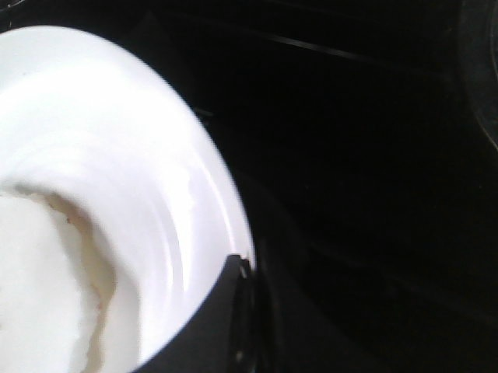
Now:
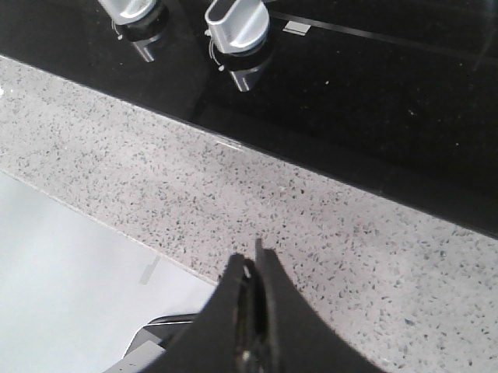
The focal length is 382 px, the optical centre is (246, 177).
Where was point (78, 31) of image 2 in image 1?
out of view
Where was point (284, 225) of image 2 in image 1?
out of view
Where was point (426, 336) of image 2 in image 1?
out of view
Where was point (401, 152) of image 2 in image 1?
out of view
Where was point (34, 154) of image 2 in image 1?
out of view
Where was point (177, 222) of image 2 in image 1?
out of view
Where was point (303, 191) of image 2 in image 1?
out of view
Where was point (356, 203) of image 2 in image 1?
out of view
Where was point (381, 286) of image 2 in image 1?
out of view
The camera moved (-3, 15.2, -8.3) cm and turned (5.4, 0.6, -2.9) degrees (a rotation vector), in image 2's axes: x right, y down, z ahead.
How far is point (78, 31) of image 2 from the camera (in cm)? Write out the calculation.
Match in image 1: out of view, so can't triangulate
Depth by eye ≈ 32.5 cm
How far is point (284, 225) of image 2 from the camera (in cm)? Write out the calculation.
Match in image 1: out of view, so can't triangulate
Depth by eye ≈ 22.6 cm
